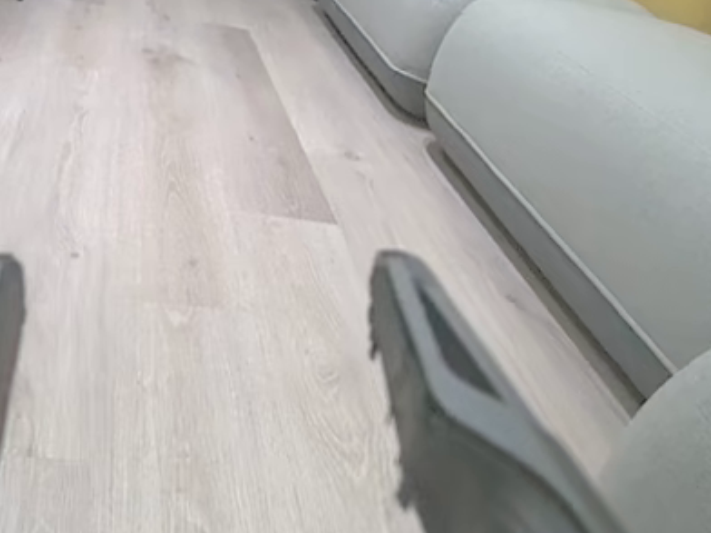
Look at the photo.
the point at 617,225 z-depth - 121 cm
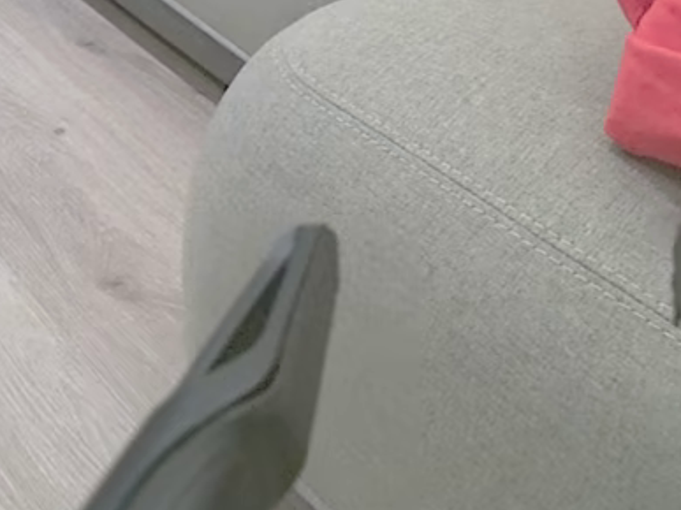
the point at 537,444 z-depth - 34 cm
